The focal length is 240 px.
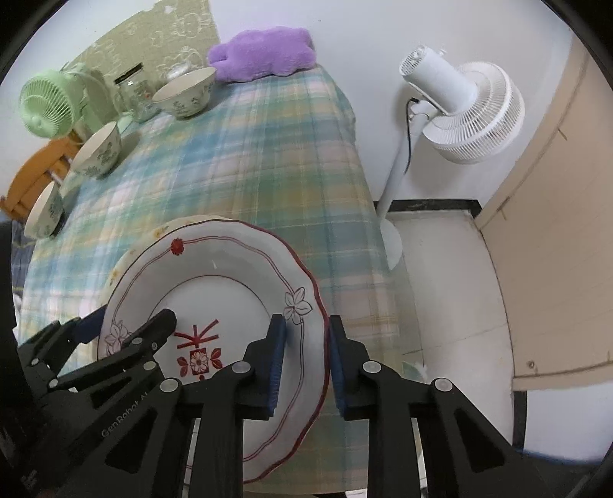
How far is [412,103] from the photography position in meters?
0.391

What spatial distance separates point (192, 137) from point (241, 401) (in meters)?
0.370

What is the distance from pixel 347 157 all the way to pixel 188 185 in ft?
0.636

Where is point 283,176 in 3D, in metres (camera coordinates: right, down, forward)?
(-0.023, -0.094, 0.245)

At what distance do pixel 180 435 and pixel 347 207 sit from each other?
216mm

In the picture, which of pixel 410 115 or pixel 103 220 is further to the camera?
pixel 410 115

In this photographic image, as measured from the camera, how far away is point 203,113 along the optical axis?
33.2 cm

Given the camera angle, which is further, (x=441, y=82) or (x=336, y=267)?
(x=441, y=82)

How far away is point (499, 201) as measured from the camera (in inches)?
30.54

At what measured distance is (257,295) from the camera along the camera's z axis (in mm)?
140

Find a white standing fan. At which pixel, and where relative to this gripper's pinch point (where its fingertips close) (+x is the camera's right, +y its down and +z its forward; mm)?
(460, 110), offset (317, -346, 199)

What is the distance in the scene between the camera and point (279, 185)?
0.239 m

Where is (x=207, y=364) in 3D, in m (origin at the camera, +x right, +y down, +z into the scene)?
(-0.062, 0.065, 0.132)

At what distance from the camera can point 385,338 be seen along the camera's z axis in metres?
0.172

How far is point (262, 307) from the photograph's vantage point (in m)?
0.138

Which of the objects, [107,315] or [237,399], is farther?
[107,315]

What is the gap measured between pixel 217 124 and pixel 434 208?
1.060m

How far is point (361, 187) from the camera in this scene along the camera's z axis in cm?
23.4
